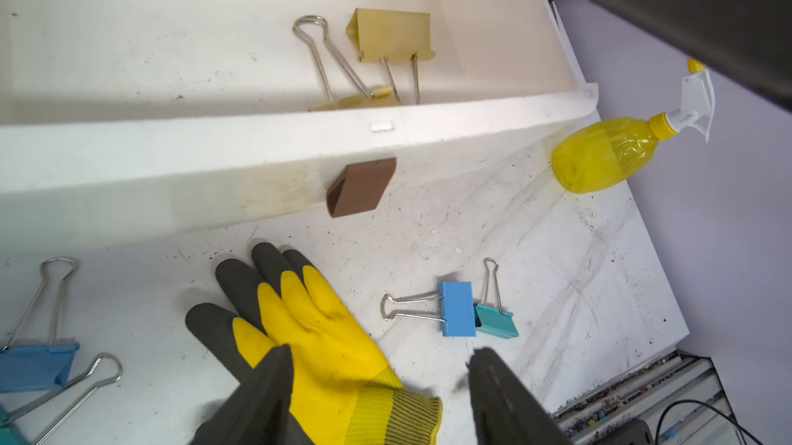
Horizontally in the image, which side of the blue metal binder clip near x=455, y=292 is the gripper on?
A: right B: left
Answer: B
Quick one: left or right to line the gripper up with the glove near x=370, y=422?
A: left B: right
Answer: A
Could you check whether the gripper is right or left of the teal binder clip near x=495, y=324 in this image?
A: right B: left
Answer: B
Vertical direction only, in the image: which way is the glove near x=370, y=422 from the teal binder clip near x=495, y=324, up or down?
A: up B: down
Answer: B
